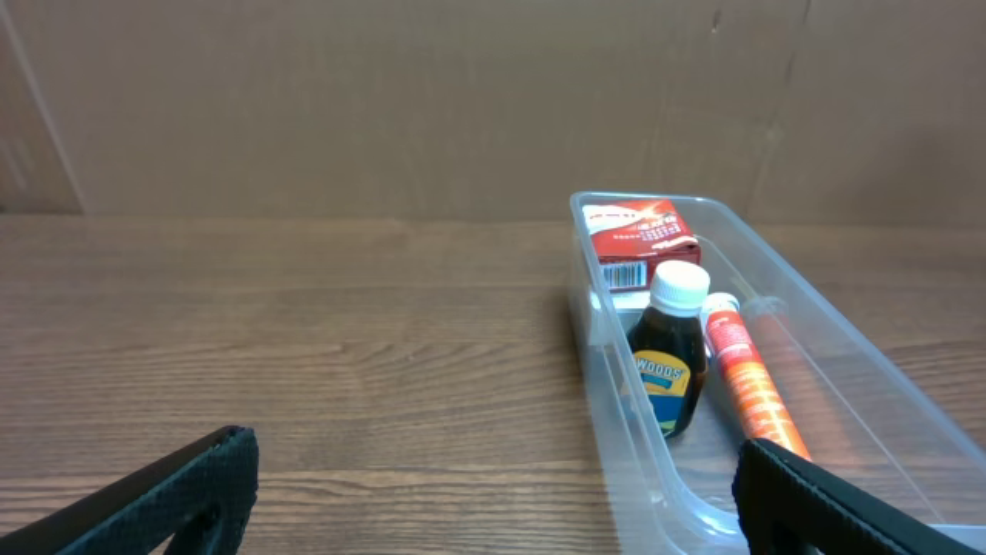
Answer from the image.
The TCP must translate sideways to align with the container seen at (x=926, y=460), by 18.3 cm to the right.
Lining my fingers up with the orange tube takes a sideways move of 16.1 cm to the right.
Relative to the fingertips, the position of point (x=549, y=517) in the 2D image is lower.
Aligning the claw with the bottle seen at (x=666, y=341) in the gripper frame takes 9.8 cm to the right and 8.5 cm down.
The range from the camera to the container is 20.9 cm.
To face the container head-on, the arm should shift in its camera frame down.
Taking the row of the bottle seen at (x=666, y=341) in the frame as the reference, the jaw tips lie below it.
